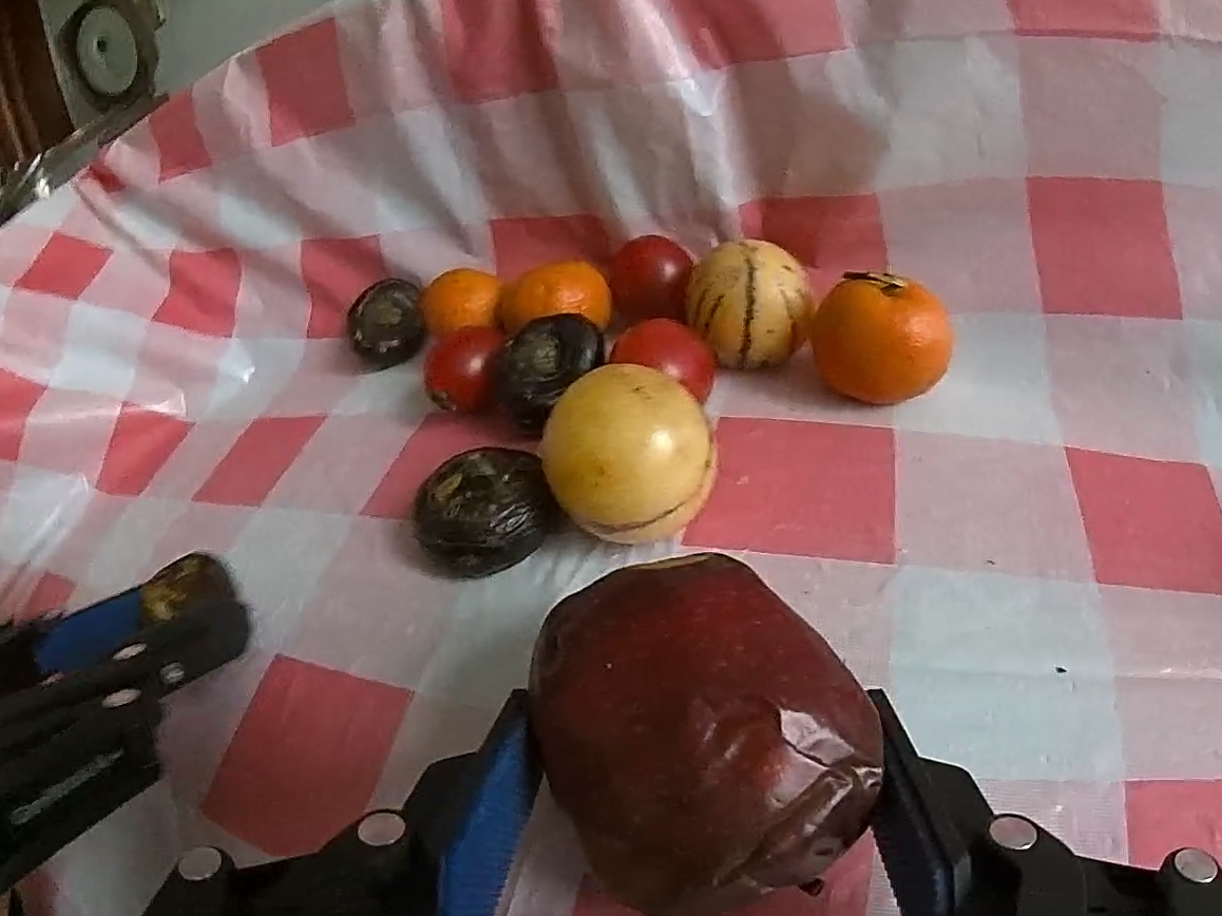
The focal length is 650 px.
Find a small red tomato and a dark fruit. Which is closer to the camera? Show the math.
Small red tomato: at (662, 345), depth ≈ 18.5 cm
Dark fruit: at (485, 512), depth ≈ 16.2 cm
Depths: 16.2 < 18.5
Answer: dark fruit
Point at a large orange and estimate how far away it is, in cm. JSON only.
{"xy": [879, 330], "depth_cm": 17.9}
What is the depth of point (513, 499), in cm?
16.3
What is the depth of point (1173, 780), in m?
0.110
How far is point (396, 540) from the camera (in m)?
0.186
